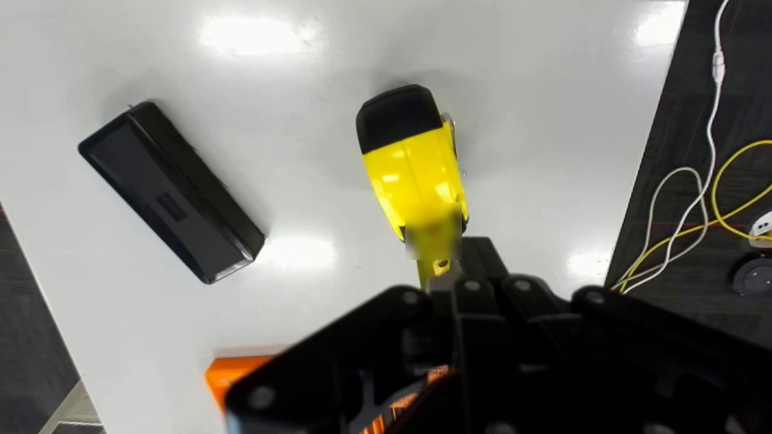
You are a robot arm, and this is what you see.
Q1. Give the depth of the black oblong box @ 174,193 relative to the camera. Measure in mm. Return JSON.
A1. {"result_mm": 280}

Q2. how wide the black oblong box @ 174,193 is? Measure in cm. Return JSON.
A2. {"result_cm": 5.3}

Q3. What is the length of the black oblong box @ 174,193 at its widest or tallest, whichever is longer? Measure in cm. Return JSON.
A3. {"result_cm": 11.8}

